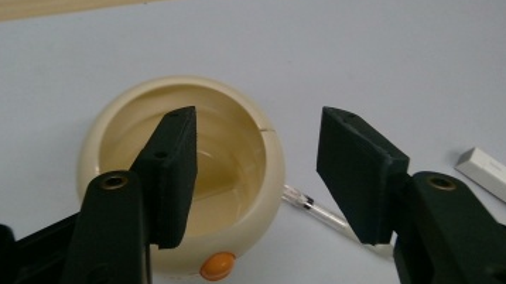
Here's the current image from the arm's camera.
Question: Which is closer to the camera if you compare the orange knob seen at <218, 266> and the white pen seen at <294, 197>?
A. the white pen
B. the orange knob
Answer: B

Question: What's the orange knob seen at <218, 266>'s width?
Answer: 1.5 centimetres

